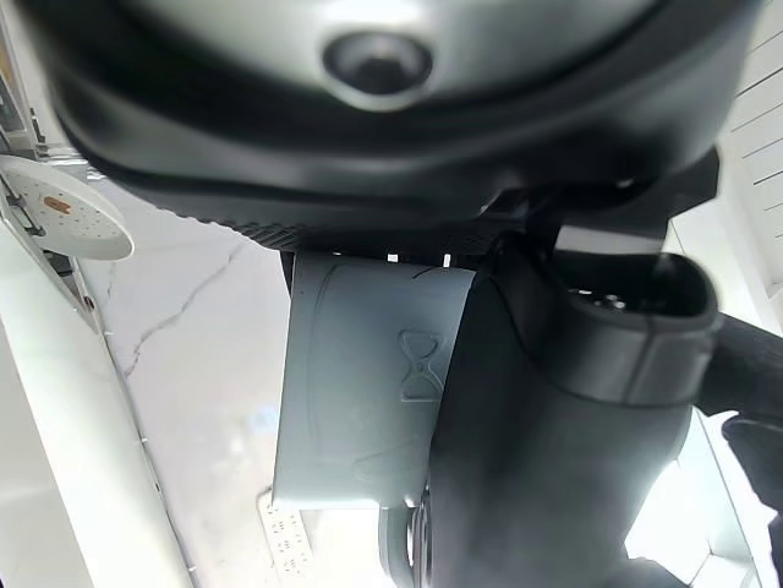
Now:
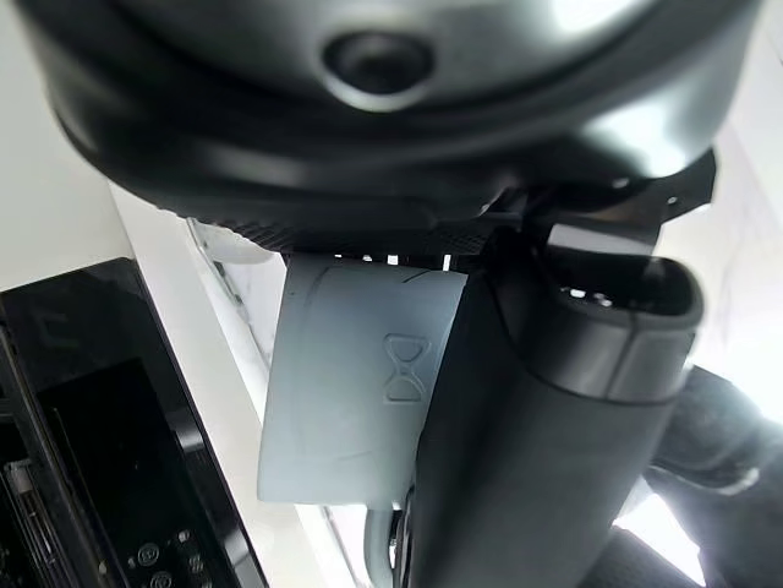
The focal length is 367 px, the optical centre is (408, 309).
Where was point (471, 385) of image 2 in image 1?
on the gripper
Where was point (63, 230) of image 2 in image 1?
out of view
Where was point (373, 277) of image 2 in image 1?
moved
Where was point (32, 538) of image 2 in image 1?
out of view
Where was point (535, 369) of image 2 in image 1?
on the gripper
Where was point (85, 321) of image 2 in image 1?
out of view
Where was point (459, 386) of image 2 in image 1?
on the gripper
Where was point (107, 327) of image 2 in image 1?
out of view
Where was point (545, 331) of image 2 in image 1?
on the gripper
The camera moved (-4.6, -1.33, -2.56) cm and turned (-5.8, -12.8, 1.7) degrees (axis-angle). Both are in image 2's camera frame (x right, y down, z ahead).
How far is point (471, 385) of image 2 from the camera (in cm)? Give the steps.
In image 1: it moves with the camera, so can't triangulate
Depth ~ 6.7 cm
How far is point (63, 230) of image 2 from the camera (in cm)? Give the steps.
In image 1: out of view, so can't triangulate
Depth ~ 29.9 cm
